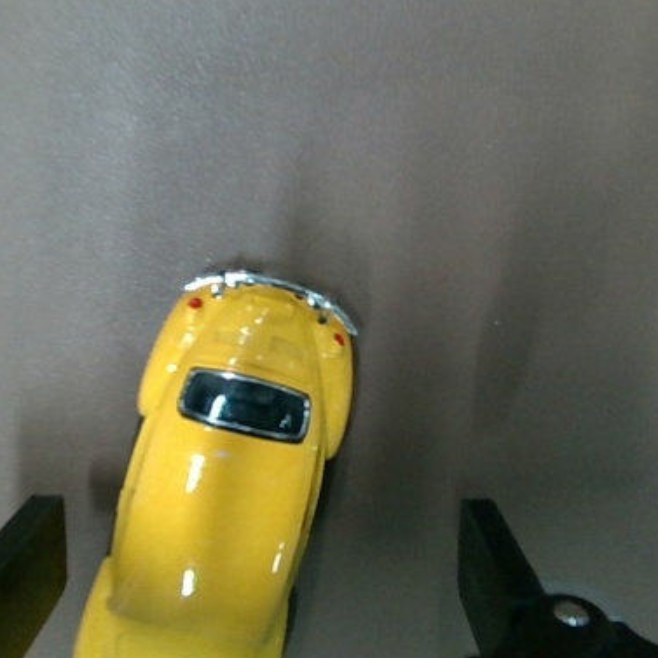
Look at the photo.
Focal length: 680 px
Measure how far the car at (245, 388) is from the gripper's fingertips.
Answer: About 5.5 cm.
